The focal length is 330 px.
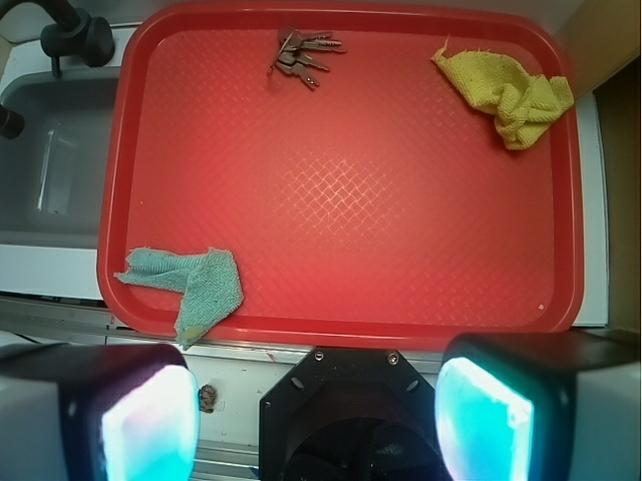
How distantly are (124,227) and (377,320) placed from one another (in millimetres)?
247

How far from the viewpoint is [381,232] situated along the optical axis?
29.6 centimetres

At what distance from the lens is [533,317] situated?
0.287 metres

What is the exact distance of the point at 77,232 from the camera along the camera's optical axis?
1.076 ft

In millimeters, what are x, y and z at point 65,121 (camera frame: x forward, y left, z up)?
(340, 260, 134)

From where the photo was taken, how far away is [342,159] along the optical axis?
0.302 meters

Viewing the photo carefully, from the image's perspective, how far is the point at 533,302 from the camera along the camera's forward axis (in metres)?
0.288

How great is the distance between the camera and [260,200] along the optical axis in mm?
299

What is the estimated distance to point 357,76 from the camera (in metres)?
0.308

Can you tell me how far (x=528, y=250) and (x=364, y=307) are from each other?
16.0cm

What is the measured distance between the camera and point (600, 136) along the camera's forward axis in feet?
0.993

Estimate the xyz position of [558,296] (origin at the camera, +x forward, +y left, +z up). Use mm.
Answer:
(284, -228, -46)

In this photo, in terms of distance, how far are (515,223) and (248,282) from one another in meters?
0.249

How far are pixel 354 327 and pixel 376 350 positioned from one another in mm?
26

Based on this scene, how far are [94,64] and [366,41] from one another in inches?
11.32

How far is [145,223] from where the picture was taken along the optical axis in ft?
0.983

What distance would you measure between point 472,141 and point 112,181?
336 millimetres

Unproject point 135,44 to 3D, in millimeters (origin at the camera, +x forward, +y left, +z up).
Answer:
(308, 166, 197)
